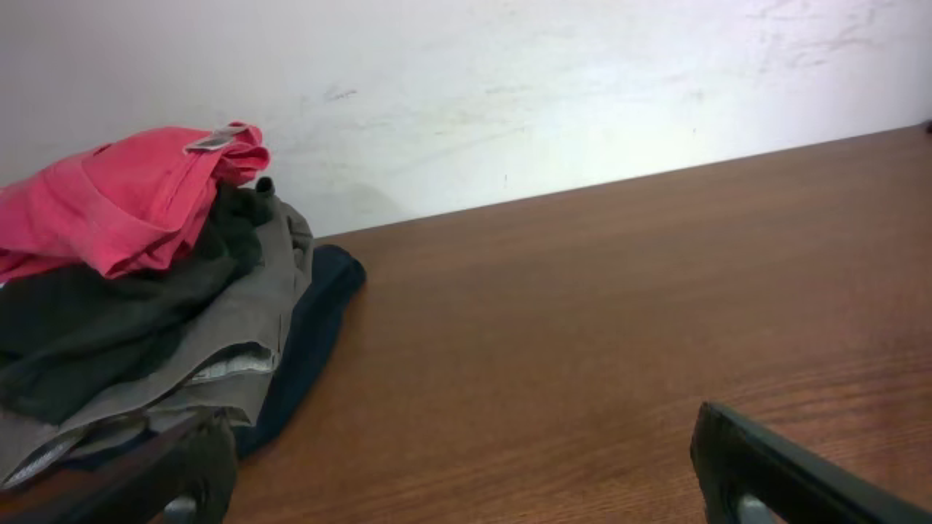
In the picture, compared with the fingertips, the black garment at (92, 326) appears higher.
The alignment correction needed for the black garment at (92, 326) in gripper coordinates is 22.6 cm left and 8.7 cm down.
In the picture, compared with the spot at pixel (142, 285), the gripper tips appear lower.
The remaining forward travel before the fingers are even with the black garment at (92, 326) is 16.5 cm.
